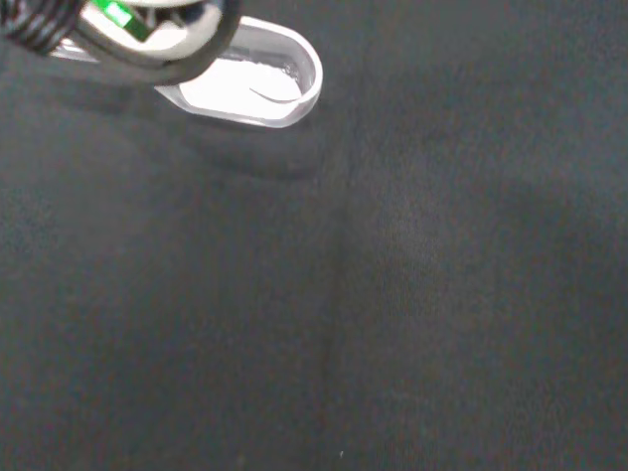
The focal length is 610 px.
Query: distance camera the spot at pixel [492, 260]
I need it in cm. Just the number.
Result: 20
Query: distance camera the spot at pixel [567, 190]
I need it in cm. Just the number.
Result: 21
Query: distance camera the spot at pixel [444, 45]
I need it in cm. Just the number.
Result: 24
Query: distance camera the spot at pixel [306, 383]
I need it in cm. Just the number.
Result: 18
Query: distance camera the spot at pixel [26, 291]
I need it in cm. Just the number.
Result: 20
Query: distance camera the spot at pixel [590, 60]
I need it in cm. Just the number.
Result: 24
